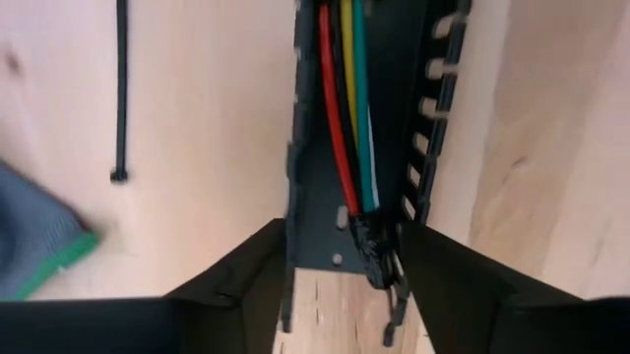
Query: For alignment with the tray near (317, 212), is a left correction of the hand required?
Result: yes
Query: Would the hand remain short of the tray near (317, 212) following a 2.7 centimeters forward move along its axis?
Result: yes
